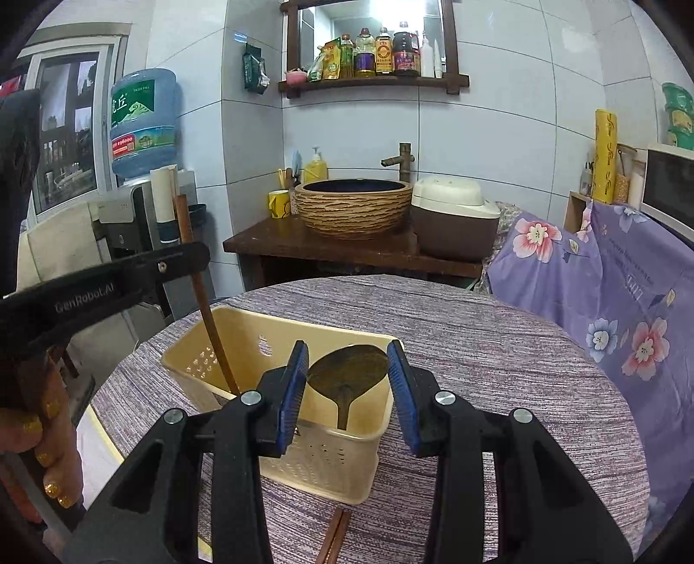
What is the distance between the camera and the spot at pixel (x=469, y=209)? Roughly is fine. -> Looks like 21 in.
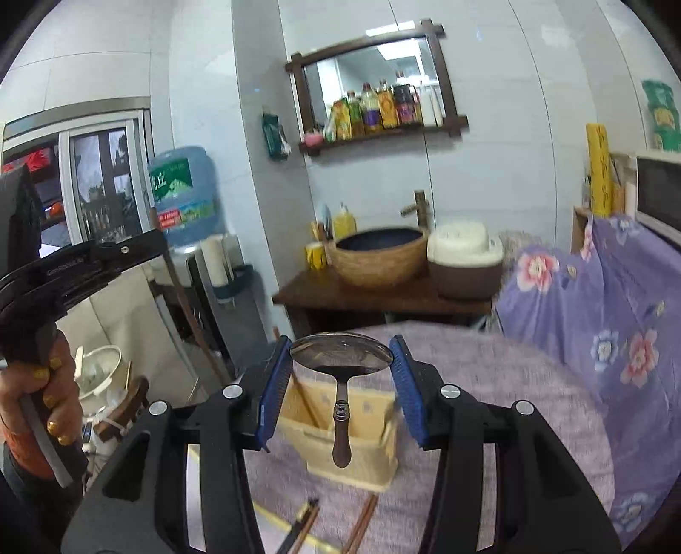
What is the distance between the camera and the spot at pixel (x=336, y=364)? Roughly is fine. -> Looks like 5 in.
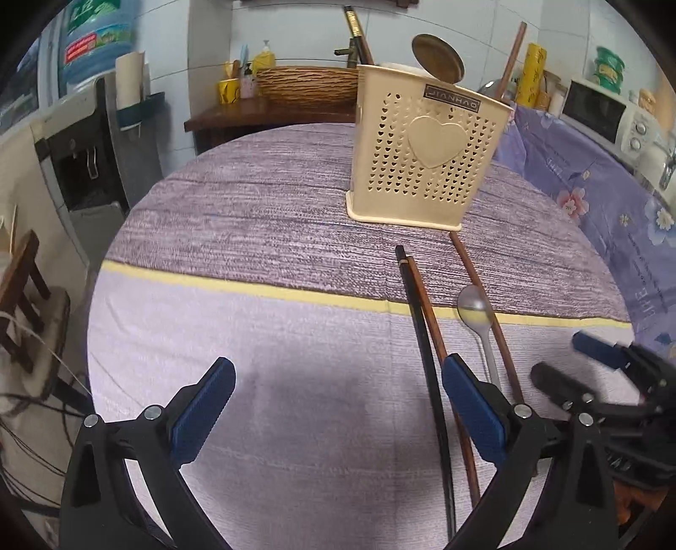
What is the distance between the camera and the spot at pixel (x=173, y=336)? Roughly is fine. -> Looks like 6 in.
